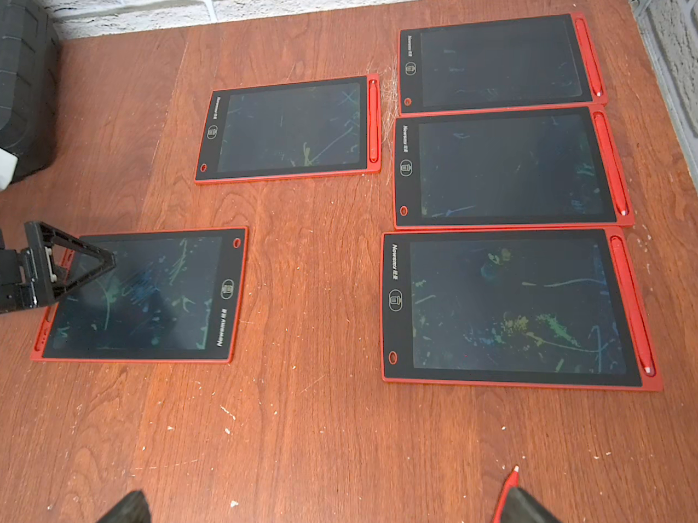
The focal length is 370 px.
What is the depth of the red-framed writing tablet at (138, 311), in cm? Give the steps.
Physical span ~ 13.7 cm
Edges: (138, 361), (140, 232)
Apparent span = sqrt((140 - 138)**2 + (361 - 232)**2) = 129 px
Distance = focal length * physical span / apparent span = 370 * 13.7 / 129 = 39.3 cm
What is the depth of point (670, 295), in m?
0.33
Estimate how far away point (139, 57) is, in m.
0.53
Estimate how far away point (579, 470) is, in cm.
28.8
